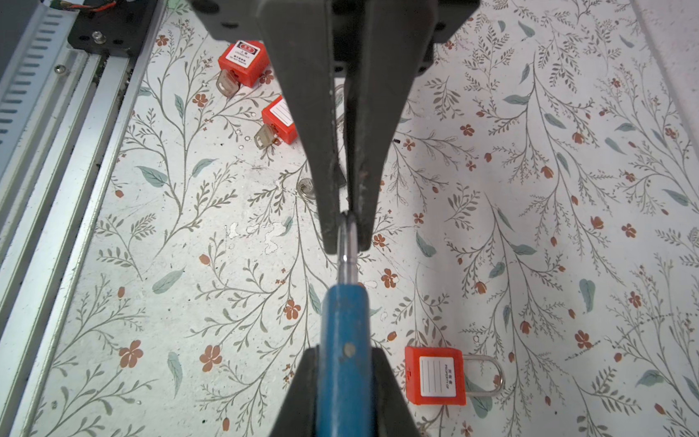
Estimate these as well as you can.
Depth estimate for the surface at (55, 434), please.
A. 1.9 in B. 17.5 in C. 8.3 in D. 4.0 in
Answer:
C.
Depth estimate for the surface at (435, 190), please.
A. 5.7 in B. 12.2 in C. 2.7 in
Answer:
B.
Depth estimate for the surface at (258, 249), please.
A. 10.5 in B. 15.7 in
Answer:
A.
